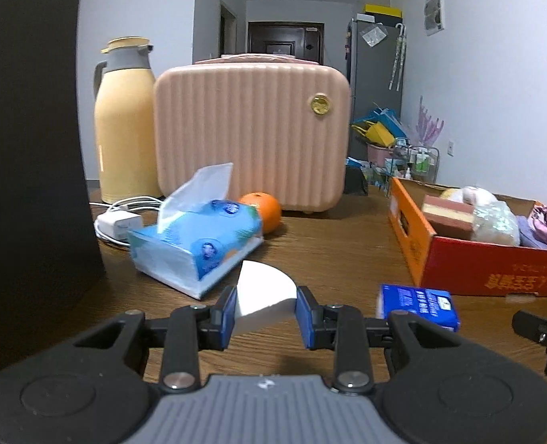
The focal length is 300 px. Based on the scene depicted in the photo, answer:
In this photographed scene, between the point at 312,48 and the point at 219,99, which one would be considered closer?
the point at 219,99

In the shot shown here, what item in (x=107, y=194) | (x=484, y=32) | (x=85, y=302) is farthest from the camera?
(x=484, y=32)

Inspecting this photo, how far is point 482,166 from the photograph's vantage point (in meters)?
1.30

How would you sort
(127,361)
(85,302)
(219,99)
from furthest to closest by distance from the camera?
(219,99), (85,302), (127,361)

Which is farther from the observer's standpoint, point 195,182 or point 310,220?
point 310,220

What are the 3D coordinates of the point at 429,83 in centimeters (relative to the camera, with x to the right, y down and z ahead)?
(124.7, -109.8, 195.1)

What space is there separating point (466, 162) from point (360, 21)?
1898 millimetres

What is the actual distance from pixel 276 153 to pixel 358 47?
109.29 inches

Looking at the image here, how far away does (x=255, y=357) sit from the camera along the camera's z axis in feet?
0.73

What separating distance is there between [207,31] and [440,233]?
3.06m

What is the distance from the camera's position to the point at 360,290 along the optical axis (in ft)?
1.02

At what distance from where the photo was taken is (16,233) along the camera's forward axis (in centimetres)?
17.8

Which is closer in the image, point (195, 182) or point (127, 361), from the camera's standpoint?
point (127, 361)

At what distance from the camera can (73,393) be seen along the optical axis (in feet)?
0.15

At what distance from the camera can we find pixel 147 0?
2047 millimetres

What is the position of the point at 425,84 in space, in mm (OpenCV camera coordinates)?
(1253, -1120, 2030)

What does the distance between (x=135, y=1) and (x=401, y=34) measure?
2638mm

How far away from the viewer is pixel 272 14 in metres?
3.86

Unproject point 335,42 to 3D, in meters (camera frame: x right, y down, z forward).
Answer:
(0.974, -2.792, 3.979)

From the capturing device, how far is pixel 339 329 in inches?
3.47

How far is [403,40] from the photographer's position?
2377mm

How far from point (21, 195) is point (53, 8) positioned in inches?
6.81

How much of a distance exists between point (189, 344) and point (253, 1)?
201.50 inches
